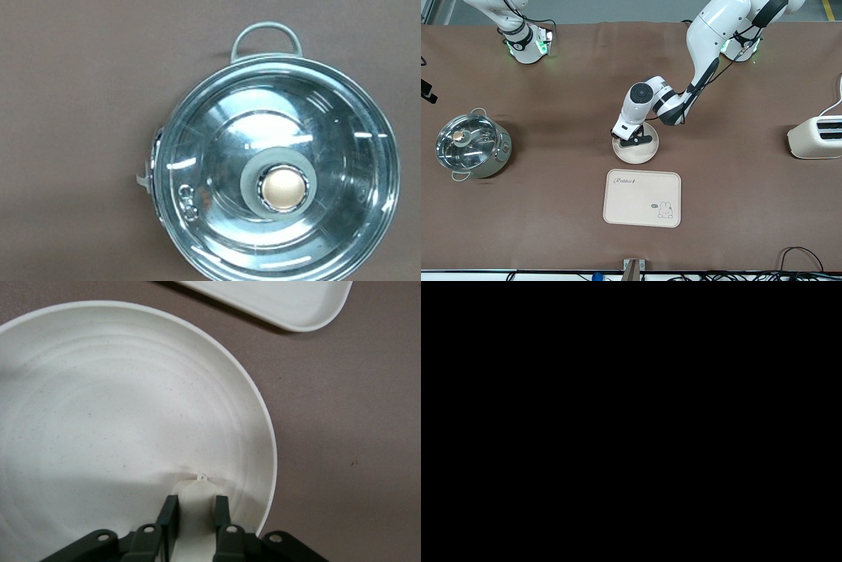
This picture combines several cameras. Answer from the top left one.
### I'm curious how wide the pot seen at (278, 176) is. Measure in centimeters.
24.5

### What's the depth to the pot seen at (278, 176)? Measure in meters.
0.417

